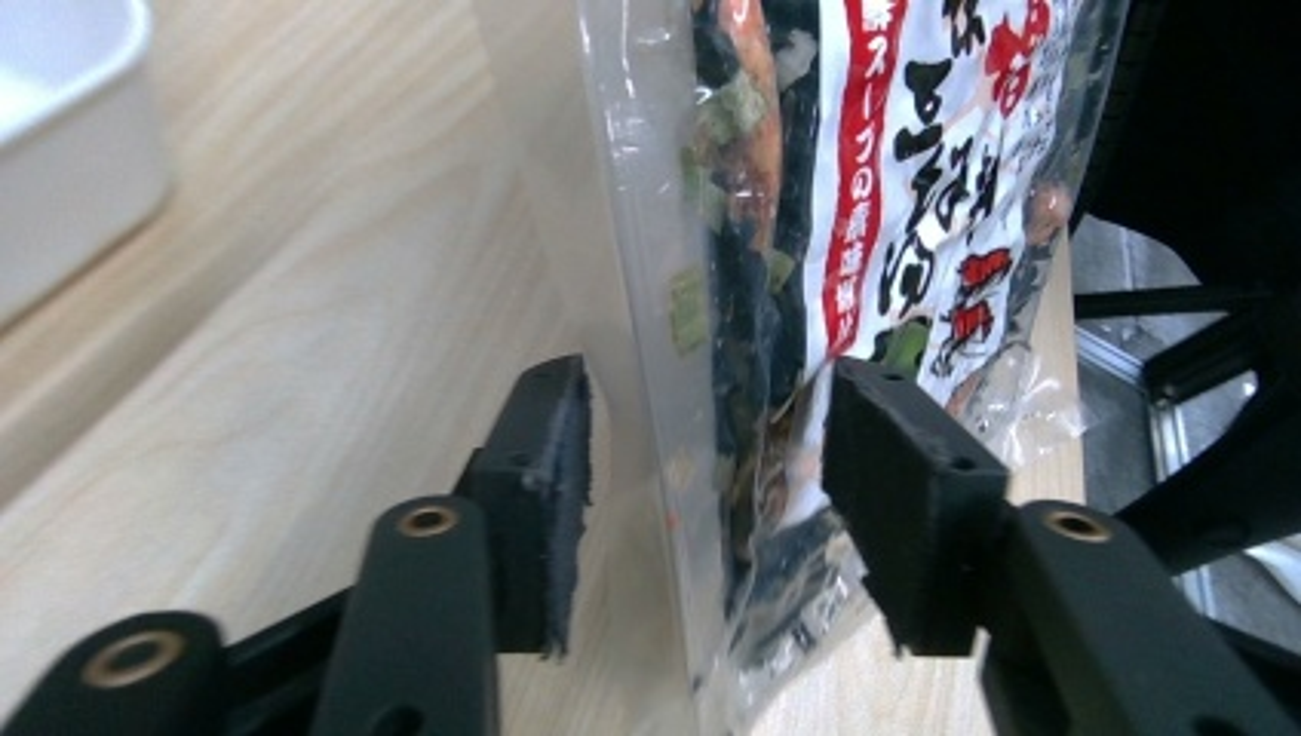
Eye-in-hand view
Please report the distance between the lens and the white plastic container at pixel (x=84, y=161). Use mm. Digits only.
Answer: 137
